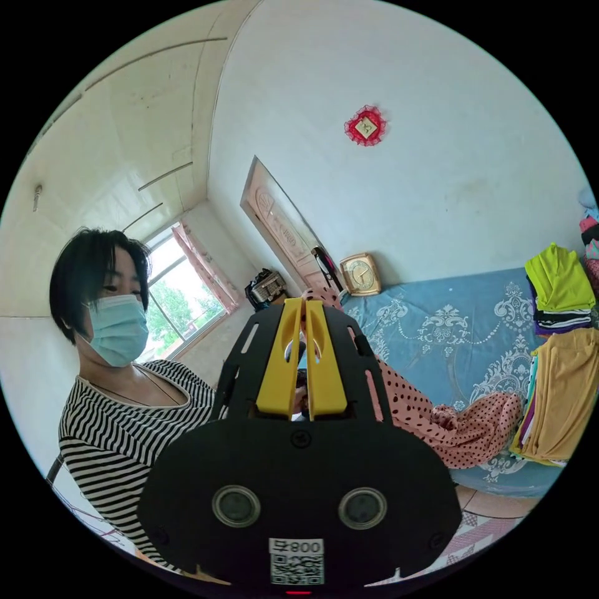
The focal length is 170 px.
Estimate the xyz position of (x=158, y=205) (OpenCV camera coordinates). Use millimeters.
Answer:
(-2906, -1992, 2496)

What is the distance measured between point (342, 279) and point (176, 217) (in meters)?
4.170

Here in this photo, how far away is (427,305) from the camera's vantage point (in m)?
1.030

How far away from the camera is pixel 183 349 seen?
10.928 ft

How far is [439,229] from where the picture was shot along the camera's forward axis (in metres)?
0.940

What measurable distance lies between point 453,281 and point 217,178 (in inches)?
158.14

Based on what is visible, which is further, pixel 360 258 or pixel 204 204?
pixel 204 204

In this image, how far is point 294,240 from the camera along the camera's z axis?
2.453 meters

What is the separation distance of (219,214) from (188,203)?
85.0cm

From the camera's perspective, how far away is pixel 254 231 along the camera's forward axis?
3.029 m

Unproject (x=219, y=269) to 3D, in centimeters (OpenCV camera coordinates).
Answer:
(-190.1, -79.0, 376.0)

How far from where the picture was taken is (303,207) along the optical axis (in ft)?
5.978

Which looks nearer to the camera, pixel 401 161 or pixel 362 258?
pixel 401 161

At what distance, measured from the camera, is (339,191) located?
4.477ft

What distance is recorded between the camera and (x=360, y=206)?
132.2cm

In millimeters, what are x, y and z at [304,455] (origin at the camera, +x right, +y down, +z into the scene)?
(1, 45, 41)

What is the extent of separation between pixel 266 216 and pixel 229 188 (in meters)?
1.029

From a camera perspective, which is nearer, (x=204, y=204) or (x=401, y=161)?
(x=401, y=161)

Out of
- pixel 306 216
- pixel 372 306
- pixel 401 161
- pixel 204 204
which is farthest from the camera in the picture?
pixel 204 204

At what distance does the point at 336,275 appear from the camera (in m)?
2.140

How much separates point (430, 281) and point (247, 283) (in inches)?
144.28

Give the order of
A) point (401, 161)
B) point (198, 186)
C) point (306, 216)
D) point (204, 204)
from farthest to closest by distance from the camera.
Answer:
1. point (204, 204)
2. point (198, 186)
3. point (306, 216)
4. point (401, 161)

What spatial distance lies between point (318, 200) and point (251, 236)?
204.0 cm
